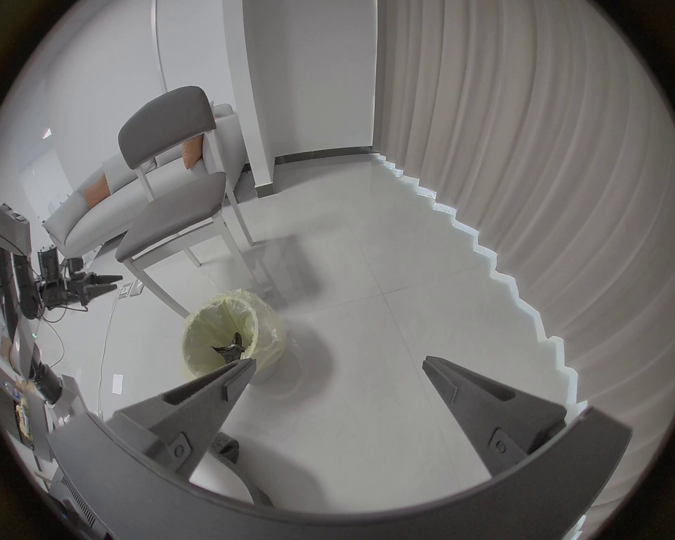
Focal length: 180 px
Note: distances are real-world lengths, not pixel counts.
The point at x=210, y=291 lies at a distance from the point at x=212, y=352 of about 45.2 centimeters.
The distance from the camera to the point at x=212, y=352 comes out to 41.8 centimeters.
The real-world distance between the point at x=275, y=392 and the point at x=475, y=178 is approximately 134.2 centimeters.
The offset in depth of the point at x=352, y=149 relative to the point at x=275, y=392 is 131.9 centimeters.
